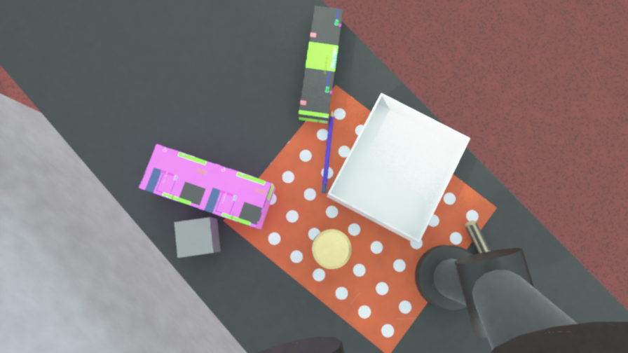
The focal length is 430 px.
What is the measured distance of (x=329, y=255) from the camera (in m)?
0.570

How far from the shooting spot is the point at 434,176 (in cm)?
72.1

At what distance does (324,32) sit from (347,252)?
377 mm

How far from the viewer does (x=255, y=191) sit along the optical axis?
64.6 cm

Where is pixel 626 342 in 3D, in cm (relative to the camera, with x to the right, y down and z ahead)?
(12.4, 6.5, 16.8)

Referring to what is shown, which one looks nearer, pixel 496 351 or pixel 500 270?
pixel 496 351

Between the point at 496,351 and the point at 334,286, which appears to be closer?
the point at 496,351

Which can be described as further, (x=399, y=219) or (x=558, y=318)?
(x=399, y=219)

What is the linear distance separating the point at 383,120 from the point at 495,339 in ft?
1.585

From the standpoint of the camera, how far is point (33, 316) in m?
0.692

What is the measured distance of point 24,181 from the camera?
103.2 cm

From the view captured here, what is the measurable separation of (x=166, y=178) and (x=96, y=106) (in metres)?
0.215

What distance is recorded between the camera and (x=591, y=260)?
158.2cm

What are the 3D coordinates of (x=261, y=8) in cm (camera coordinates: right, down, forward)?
(-9.5, -30.2, 76.5)

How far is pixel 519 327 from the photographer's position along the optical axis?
0.266 m

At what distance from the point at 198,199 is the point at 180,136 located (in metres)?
0.145

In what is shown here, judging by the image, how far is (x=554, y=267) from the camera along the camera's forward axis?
70.5 cm
